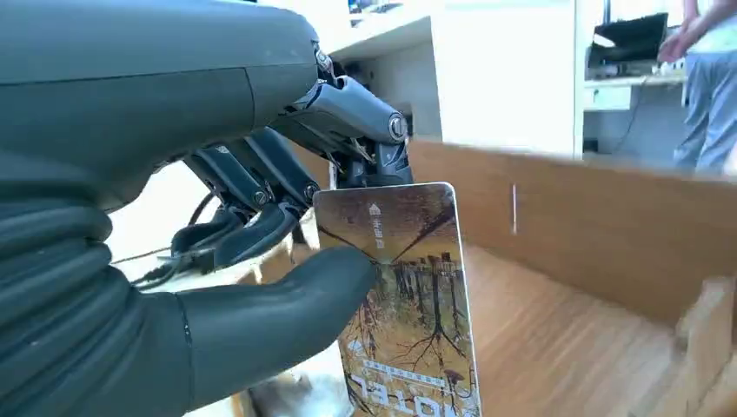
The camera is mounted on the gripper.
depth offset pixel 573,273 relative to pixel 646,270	2.9 cm
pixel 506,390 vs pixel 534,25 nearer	pixel 506,390
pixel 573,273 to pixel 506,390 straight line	6.1 cm
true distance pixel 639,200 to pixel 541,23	29.2 cm
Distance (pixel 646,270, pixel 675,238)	1.7 cm
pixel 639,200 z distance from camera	13.3 cm
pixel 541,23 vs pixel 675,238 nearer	pixel 675,238
